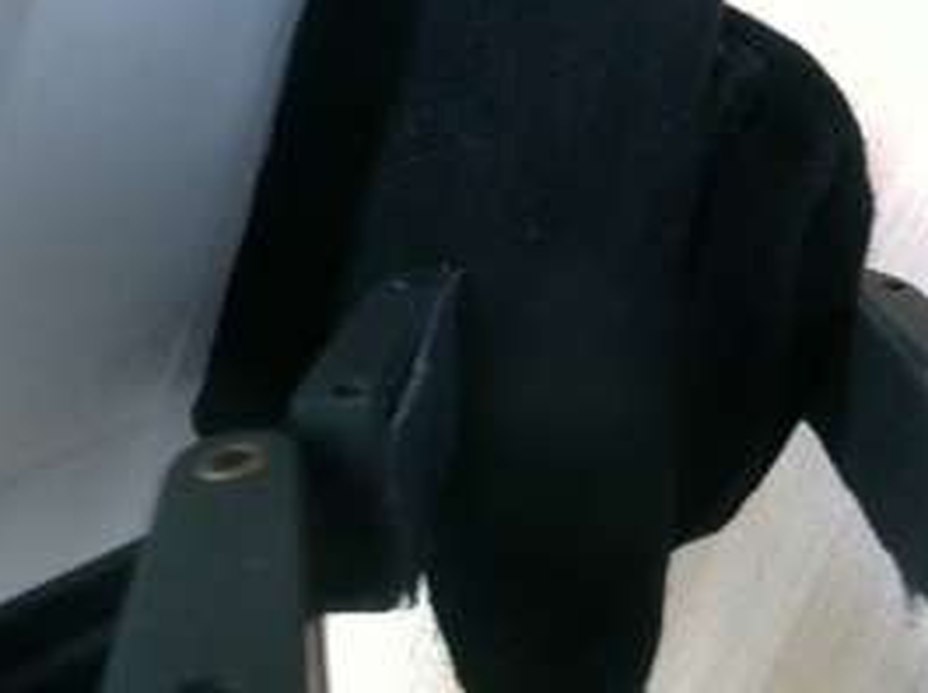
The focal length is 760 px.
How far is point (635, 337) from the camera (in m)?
0.093
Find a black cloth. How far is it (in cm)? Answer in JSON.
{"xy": [555, 131], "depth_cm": 9.4}
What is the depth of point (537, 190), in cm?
9.5
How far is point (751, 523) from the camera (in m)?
0.123
